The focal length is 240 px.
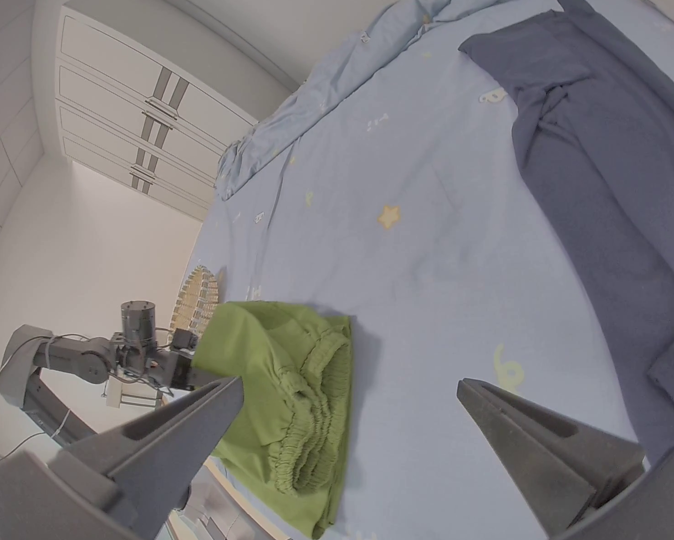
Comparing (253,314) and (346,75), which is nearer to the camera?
(253,314)

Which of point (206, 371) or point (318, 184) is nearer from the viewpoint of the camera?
point (206, 371)

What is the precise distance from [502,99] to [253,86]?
5.050 ft

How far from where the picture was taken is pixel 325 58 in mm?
676

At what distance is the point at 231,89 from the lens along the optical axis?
1088 millimetres

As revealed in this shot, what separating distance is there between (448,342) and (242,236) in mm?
644

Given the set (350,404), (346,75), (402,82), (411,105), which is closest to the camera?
(350,404)

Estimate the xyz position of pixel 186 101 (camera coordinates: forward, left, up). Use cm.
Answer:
(105.4, 89.3, 98.2)

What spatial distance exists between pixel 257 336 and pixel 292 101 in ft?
2.888

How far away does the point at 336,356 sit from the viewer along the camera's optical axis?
0.826ft

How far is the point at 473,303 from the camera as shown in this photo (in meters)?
0.197

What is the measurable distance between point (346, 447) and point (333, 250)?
0.268m

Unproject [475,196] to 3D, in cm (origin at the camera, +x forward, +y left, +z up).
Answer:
(22.8, -15.2, 8.1)

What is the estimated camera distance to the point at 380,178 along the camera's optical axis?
1.134 ft

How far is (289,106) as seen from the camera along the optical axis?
69.8 cm

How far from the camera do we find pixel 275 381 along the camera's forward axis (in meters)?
0.240

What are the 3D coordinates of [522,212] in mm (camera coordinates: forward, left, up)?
(186, -179, 56)

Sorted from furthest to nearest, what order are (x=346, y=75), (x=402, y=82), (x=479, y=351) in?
(x=346, y=75) > (x=402, y=82) > (x=479, y=351)

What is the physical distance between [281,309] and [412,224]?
20.0 centimetres

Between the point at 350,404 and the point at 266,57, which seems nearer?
the point at 350,404

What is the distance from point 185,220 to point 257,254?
8.893 ft

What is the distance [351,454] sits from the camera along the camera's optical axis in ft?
0.724

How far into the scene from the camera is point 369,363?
0.824 feet
